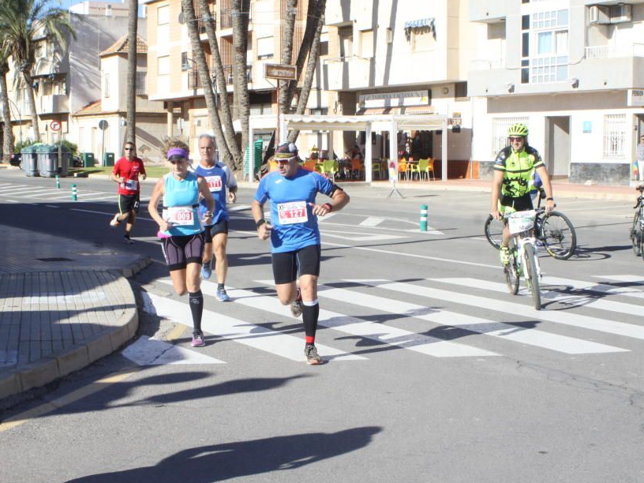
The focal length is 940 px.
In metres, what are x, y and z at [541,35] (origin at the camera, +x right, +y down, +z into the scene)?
(8.58, -8.02, 37.06)

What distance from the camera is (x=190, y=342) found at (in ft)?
28.4

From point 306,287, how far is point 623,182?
29.2m

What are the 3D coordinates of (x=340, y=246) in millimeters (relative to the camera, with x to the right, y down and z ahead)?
(331, 92, 16900)

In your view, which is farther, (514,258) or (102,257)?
(102,257)

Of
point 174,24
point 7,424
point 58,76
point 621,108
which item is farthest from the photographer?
point 58,76

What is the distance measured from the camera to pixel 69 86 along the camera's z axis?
2785 inches

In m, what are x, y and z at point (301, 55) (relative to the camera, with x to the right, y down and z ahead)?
(-0.89, -8.21, 41.72)

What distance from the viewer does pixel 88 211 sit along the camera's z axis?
26191mm

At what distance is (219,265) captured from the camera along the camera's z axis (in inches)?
424

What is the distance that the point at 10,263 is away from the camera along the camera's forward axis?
13.6 metres

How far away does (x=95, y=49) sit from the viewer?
233ft

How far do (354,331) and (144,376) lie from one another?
2.44 m

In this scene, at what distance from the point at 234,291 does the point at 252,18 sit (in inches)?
1637

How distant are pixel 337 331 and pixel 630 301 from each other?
144 inches

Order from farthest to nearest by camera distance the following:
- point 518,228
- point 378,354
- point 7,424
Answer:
point 518,228 → point 378,354 → point 7,424

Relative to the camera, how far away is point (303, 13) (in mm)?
48295

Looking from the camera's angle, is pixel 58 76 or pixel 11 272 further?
pixel 58 76

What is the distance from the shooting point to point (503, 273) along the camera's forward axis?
1315 centimetres

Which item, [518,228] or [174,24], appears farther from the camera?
[174,24]

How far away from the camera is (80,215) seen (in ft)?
82.1

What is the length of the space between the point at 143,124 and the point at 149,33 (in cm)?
734

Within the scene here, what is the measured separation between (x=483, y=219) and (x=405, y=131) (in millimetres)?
21906
